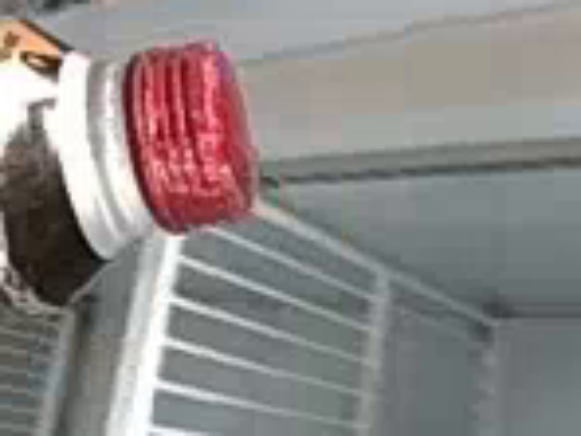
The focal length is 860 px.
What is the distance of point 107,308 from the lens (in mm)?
865

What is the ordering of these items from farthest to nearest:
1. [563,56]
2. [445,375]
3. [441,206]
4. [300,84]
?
[445,375] > [441,206] > [300,84] > [563,56]

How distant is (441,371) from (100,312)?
0.433 metres

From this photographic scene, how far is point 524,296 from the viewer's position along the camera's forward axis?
0.525 metres

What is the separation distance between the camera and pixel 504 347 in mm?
594

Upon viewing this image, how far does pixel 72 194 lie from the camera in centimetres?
13.8

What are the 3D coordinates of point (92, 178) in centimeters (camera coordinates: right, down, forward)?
(-3.3, -0.6, 13.8)

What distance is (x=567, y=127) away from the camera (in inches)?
10.91

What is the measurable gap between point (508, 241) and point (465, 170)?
101 millimetres

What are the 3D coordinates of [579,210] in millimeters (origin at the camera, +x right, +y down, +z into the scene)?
(113, -3, 342)

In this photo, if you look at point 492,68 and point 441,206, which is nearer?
point 492,68

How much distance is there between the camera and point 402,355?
0.513m

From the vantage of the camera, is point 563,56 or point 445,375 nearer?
point 563,56

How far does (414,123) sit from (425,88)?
2.9 cm

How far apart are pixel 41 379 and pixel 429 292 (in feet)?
1.596

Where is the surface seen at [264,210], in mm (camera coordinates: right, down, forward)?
(-12, -4, 388)

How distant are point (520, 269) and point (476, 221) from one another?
89 millimetres

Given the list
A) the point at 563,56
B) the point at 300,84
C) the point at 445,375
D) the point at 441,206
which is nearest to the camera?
the point at 563,56

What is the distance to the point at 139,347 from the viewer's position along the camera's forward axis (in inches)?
12.87

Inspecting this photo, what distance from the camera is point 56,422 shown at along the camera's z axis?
86.7 cm

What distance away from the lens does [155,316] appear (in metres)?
0.331
